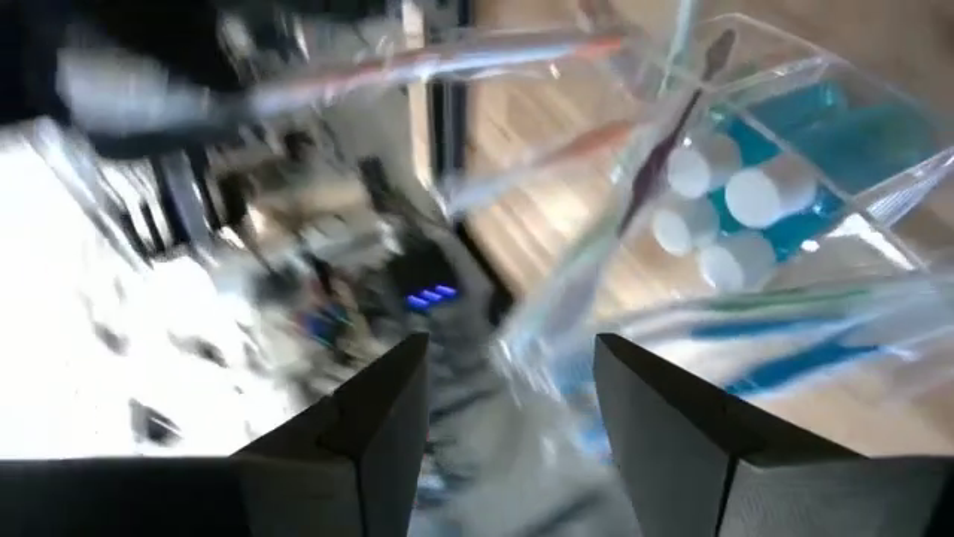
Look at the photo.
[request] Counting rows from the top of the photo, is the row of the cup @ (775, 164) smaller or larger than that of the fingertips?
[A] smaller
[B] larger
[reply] A
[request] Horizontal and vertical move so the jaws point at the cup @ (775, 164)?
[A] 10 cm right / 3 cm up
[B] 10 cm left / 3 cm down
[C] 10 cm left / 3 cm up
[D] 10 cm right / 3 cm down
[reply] A
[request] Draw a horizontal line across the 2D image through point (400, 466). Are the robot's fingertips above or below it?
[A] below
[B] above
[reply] B
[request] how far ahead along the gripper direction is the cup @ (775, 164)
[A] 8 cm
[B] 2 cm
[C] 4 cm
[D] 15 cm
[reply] A
